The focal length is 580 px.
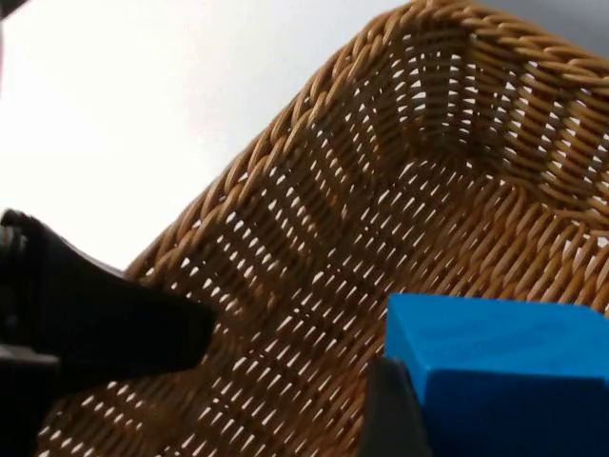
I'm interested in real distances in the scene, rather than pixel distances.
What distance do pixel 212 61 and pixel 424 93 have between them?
0.982 ft

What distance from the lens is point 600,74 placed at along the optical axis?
9.77 inches

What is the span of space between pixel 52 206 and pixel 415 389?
17.43 inches

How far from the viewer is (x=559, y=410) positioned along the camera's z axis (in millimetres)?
100

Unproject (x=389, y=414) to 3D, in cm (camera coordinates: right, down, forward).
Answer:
(1.4, 2.7, 9.2)

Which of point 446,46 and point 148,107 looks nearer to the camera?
point 446,46

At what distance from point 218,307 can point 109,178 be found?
10.98 inches

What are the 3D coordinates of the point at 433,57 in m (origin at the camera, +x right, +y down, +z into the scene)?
(0.063, -0.090, 0.281)

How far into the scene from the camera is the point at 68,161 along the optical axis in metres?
0.502

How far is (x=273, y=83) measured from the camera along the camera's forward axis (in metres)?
0.516

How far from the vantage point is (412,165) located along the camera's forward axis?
32.6 cm

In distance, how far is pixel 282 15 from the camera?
21.90 inches

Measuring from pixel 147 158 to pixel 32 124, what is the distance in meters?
0.122

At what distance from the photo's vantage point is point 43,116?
0.531 m

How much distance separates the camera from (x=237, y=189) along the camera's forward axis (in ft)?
0.761

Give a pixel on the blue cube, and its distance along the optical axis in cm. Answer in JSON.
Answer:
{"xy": [514, 372], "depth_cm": 10.0}

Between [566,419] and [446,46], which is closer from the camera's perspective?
[566,419]

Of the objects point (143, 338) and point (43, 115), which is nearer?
point (143, 338)
